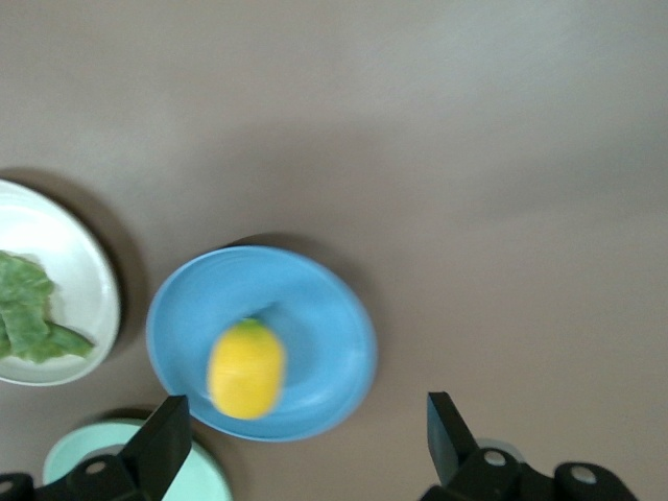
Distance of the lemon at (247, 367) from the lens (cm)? 31.5 cm.
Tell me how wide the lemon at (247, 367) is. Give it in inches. 2.4 in.
